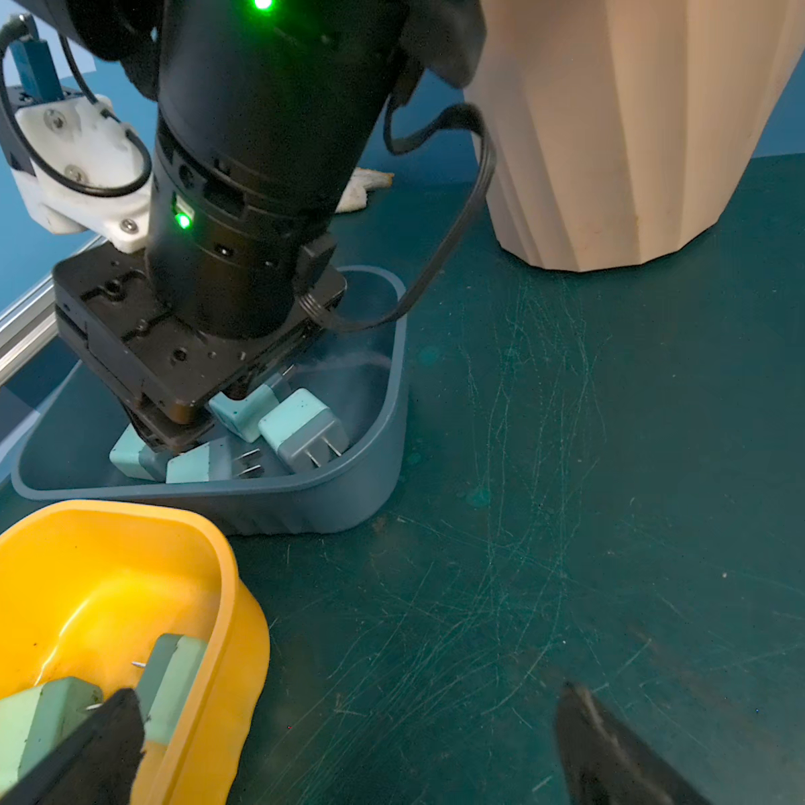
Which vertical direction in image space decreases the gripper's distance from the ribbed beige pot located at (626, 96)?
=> up
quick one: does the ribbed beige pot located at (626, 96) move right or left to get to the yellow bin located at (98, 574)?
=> left
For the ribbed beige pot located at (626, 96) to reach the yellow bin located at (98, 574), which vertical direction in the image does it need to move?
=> down
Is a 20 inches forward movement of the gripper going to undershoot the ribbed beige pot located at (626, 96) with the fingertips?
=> no
